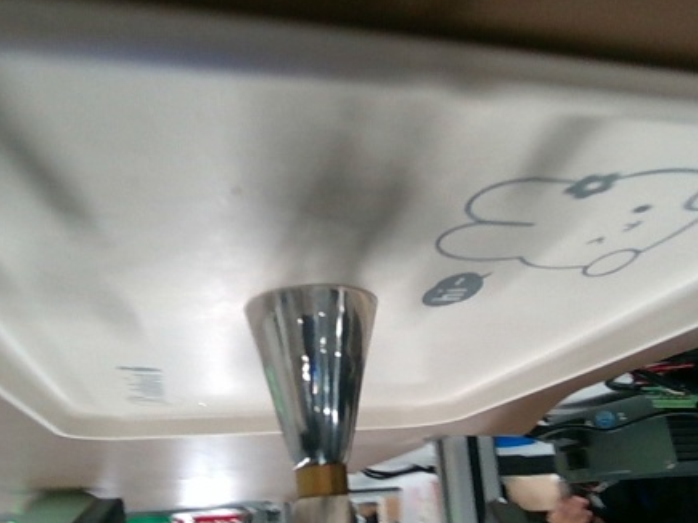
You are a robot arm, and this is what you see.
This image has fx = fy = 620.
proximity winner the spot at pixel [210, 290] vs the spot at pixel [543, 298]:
the spot at pixel [210, 290]
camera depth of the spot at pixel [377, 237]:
148 mm
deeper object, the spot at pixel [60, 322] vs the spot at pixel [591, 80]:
the spot at pixel [60, 322]
